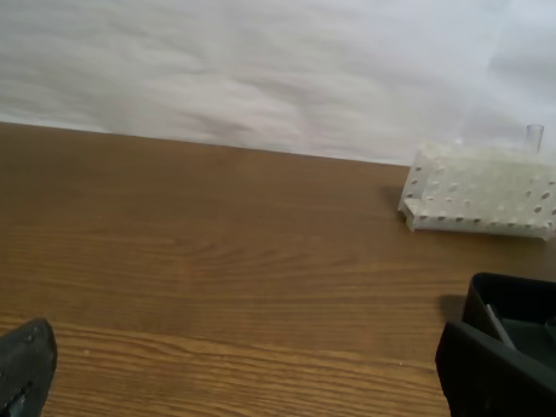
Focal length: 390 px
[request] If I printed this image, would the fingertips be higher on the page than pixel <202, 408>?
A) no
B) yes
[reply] B) yes
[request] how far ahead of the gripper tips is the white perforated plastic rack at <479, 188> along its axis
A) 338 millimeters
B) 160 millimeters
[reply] A) 338 millimeters
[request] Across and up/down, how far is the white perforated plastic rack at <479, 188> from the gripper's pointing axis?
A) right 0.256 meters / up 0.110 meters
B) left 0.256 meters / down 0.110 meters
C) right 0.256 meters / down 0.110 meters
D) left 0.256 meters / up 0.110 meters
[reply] C) right 0.256 meters / down 0.110 meters
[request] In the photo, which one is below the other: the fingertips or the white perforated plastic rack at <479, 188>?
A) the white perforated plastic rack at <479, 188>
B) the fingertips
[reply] B) the fingertips
